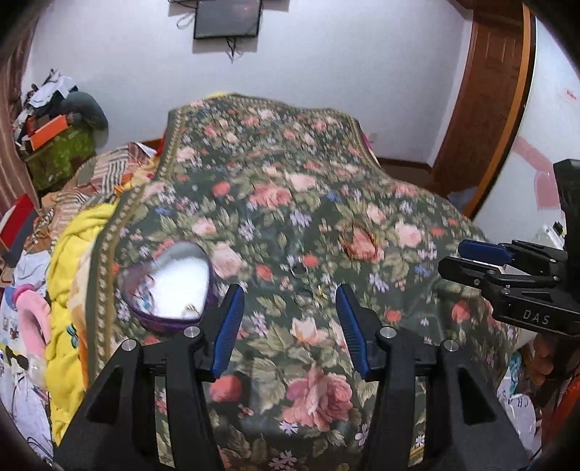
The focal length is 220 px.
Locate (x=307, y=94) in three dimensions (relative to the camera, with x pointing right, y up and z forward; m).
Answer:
(0.118, 0.998, 1.369)

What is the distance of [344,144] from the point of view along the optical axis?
2.550 ft

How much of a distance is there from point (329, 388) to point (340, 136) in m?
0.824

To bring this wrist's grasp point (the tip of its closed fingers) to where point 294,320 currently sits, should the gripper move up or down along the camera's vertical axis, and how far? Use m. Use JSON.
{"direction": "down", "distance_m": 0.053}

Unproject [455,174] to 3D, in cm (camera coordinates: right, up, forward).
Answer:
(153.8, 55.0, 160.5)

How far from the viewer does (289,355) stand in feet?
0.588

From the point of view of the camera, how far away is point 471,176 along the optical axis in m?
1.399

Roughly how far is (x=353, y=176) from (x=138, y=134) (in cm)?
152.0

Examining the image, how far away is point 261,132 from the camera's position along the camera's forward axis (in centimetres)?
66.0

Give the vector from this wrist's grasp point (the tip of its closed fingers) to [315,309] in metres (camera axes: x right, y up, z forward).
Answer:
(0.026, -0.046, 0.093)

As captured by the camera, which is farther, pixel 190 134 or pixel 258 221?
pixel 190 134

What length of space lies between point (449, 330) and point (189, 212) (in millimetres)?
371

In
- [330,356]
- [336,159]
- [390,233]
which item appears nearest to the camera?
[330,356]

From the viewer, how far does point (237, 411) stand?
134 mm

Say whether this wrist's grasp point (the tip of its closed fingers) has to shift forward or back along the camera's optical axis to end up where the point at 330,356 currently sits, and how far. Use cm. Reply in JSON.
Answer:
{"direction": "forward", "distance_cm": 5.2}

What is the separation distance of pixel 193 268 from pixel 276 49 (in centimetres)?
150.6

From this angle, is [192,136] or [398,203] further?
[192,136]

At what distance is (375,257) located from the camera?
295 mm

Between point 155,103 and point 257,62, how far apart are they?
0.737 meters

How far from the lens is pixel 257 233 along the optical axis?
29.4 centimetres

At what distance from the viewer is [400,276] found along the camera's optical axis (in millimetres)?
261

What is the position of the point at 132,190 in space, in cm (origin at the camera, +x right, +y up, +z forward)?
(-30.2, 8.2, 34.1)

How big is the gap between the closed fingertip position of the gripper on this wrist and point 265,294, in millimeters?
108

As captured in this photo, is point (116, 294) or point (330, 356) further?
point (116, 294)

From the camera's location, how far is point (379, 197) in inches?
14.50

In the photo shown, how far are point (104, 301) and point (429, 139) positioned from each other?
8.491ft

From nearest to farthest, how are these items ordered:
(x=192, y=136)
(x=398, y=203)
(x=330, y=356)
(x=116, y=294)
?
1. (x=330, y=356)
2. (x=116, y=294)
3. (x=398, y=203)
4. (x=192, y=136)
